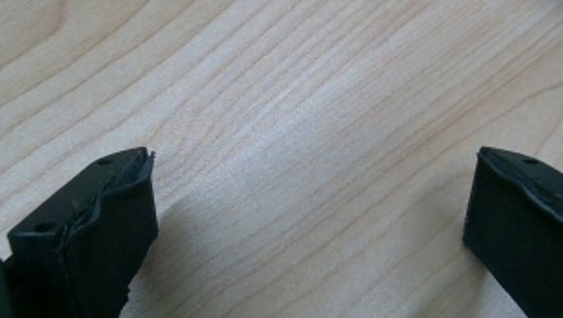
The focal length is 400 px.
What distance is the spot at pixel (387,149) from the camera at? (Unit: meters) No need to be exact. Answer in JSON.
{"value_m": 0.11}
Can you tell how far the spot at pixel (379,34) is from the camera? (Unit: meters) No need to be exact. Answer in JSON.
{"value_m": 0.13}
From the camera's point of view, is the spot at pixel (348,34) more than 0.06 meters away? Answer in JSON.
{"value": true}
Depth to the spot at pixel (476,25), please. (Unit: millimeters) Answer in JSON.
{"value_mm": 133}
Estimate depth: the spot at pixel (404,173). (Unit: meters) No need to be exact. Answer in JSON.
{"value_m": 0.11}
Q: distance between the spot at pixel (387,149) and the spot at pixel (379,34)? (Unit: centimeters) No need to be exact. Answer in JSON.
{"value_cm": 4}
